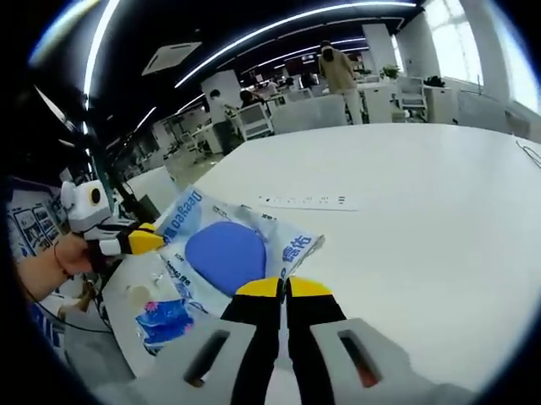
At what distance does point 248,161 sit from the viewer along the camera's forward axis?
31.09 inches

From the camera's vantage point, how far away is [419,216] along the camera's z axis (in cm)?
27.2

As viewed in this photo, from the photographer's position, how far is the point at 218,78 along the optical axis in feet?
14.351

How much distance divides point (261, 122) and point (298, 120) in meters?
1.865

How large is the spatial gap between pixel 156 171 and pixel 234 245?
210.2 cm

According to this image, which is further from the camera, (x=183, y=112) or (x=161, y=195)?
(x=183, y=112)

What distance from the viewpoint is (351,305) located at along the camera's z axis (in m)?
0.204

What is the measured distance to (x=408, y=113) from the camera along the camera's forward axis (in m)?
2.170

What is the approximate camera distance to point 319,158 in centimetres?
59.6

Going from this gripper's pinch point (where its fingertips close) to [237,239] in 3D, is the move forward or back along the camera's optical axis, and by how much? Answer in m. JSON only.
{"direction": "forward", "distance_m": 0.047}

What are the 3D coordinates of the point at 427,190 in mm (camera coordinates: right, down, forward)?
(342, -15, 311)

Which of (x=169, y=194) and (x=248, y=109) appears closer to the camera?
(x=169, y=194)

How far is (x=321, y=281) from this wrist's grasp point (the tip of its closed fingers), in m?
0.159

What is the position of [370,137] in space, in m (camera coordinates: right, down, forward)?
(0.360, -0.239, 0.619)

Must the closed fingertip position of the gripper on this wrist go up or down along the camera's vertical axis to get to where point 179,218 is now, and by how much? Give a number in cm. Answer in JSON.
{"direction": "up", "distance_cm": 2.7}

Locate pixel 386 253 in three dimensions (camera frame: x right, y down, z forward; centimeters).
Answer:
(17.7, 9.5, 24.8)

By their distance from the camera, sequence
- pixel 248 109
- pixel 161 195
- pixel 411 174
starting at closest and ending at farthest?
pixel 411 174 < pixel 161 195 < pixel 248 109

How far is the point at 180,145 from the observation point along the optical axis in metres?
4.566

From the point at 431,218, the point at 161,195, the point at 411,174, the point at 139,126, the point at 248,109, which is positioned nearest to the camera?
the point at 431,218

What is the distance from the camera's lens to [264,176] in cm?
61.2

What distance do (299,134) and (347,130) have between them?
255 mm

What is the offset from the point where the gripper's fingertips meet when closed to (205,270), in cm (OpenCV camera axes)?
(-9.0, 2.2, 3.7)

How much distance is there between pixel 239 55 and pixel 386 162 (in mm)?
5660

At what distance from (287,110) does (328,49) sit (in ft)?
5.734

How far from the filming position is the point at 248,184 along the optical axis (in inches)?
23.77

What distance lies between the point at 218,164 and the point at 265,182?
1.563ft
